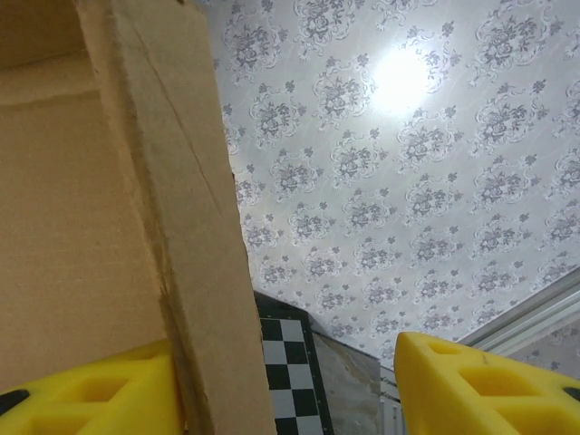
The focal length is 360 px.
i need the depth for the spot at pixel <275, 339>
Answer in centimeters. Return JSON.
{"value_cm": 59.9}
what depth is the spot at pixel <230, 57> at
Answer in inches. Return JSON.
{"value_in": 16.0}
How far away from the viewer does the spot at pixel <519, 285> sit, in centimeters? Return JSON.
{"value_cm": 53.7}
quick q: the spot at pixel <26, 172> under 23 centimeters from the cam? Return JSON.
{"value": true}
